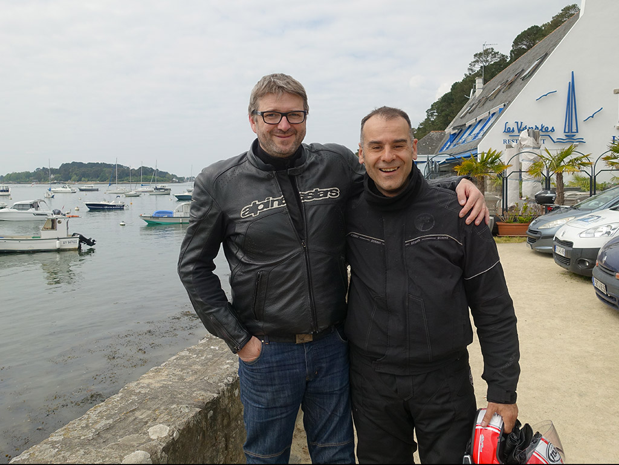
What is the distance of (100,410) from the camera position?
8.51 ft

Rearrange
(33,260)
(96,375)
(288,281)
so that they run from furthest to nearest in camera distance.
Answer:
(33,260)
(96,375)
(288,281)

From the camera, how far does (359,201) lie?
2.43 metres

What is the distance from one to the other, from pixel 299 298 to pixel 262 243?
328 millimetres

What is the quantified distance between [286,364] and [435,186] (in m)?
1.18

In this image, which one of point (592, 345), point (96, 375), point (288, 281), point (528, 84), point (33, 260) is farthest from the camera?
point (33, 260)

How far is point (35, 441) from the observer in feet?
26.4

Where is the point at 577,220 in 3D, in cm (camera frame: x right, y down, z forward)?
(490, -22, 831)

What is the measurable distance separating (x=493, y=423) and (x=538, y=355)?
10.9 feet

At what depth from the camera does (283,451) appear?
2365 mm

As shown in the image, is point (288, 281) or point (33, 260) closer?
point (288, 281)

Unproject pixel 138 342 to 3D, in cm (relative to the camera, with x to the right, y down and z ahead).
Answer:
(-469, 302, 1272)

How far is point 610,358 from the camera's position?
4.66 metres

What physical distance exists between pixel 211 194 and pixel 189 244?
11.2 inches

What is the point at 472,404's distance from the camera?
7.19 feet

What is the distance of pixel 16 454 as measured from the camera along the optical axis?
7715mm

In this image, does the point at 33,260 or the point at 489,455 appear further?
the point at 33,260

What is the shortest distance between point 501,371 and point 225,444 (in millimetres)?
1733

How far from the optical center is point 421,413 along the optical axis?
7.00 ft

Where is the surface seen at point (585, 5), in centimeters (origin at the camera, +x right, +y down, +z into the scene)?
(1443, -1184, 2379)

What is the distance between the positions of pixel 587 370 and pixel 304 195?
3746mm

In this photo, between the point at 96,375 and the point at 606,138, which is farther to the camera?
the point at 606,138

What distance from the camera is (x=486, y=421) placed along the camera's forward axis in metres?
2.05
